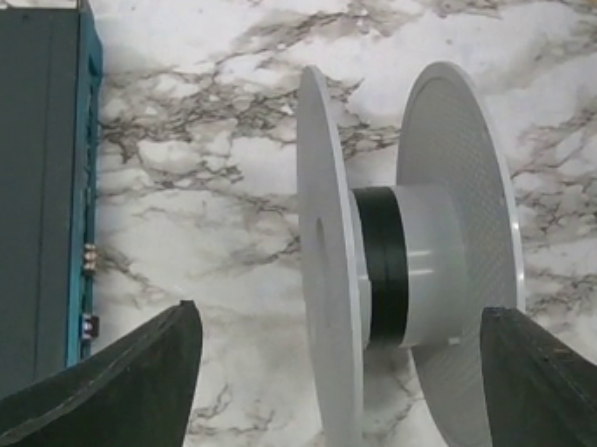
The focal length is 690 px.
Q: Would you say the spool at (407, 259) is left or right of the gripper?
A: right
Q: Robot self-check: advance 0.27 metres in gripper direction; still short of the spool at (407, 259)? Answer yes or no.
A: no
